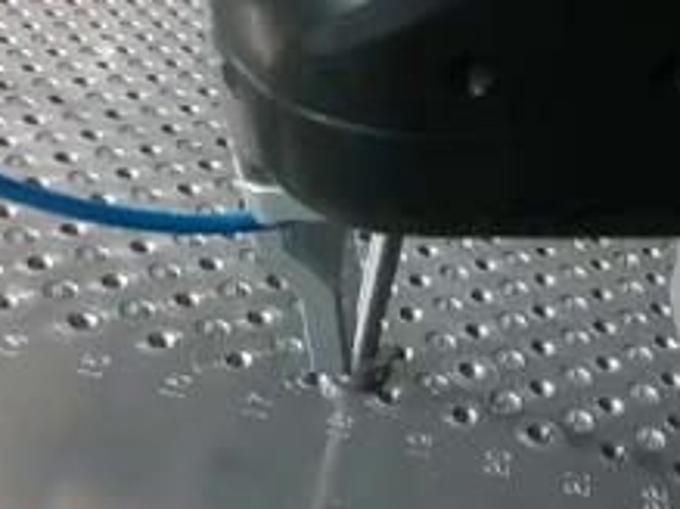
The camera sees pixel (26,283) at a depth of 26cm.
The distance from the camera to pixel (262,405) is 24cm.
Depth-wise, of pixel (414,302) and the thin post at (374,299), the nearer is the thin post at (374,299).
